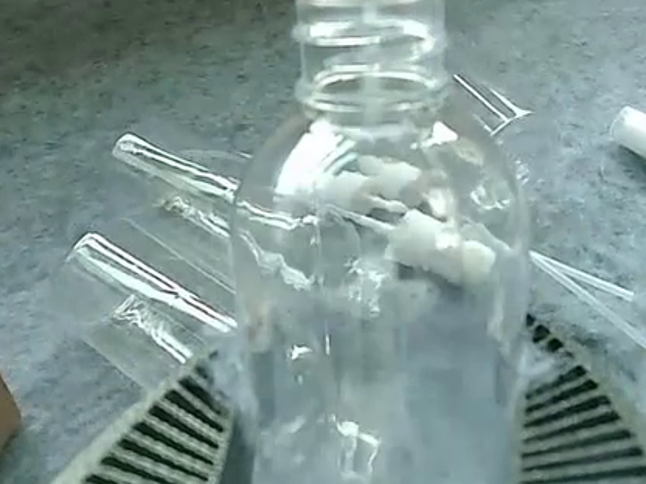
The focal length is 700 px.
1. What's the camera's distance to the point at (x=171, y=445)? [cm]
approx. 10.0 centimetres
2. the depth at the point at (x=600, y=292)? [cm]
approx. 25.3 centimetres
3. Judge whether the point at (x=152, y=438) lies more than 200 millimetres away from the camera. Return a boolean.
false
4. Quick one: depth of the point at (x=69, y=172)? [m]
approx. 0.301 metres
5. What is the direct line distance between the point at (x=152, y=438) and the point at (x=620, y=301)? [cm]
approx. 19.8 centimetres
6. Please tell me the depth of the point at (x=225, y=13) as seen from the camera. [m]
approx. 0.390 metres
